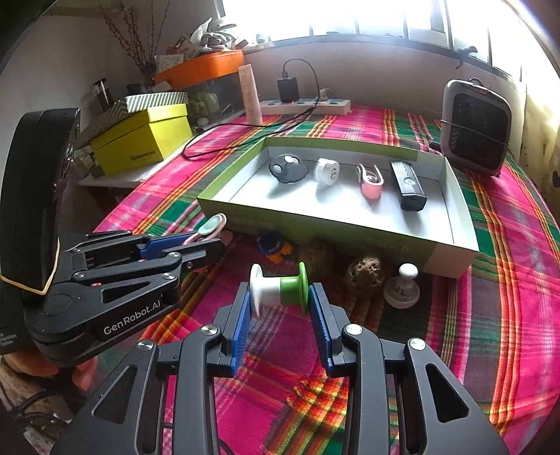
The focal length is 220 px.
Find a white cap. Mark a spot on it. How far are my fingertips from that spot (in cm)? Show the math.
Where the fingertips would meet: at (280, 294), depth ≈ 12.9 cm
White cap: at (326, 171), depth ≈ 21.1 cm
Ahead = object depth - fingertip depth = 21.1 - 12.9 = 8.2 cm
Right of the fingertips ≈ 4.8 cm
Down from the fingertips ≈ -10.1 cm
Total distance = √(ahead² + right² + down²) = √(8.2² + 4.8² + (-10.1)²) = 13.9 cm
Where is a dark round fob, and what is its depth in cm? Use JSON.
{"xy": [288, 169], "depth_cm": 23.5}
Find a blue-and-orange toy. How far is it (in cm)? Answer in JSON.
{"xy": [275, 246], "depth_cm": 16.7}
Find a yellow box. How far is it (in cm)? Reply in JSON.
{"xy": [140, 140], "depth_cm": 37.6}
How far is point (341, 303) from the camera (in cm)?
13.8
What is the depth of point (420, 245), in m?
0.12
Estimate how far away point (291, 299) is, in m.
0.11
